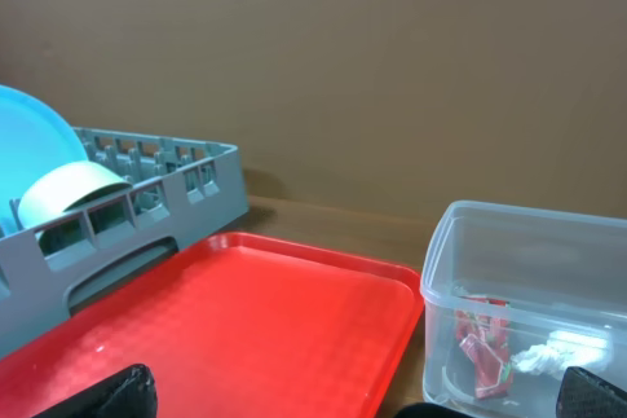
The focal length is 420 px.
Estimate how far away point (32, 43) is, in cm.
76.4
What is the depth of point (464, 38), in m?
0.517
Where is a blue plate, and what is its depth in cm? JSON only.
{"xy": [12, 140], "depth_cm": 49.7}
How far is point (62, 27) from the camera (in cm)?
72.5
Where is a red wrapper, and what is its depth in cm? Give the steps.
Pixel: (480, 329)
Edge pixels: (467, 355), (510, 352)
Span in pixels = sqrt((510 - 467)^2 + (355 - 352)^2) = 43 px
Physical span: about 2.9 cm
Depth = focal length * physical span / span in pixels = 420 * 2.9 / 43 = 28.3 cm
